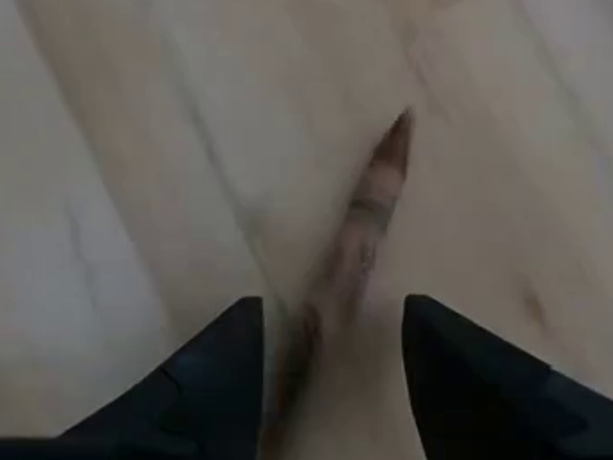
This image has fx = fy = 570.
The TCP reaches the single crayon at (366,221) after a tool-frame translation of 0.7 cm to the right, 1.5 cm up and 1.2 cm forward.
